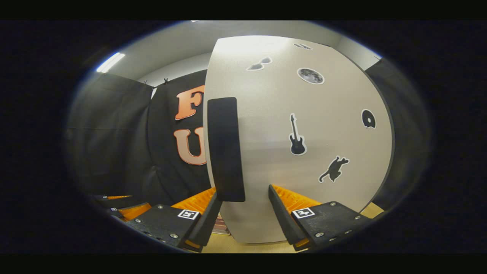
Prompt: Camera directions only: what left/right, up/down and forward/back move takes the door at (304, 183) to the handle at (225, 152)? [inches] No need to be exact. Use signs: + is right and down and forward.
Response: (-4, -2, -1)

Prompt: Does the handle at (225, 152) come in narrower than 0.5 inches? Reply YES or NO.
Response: NO.

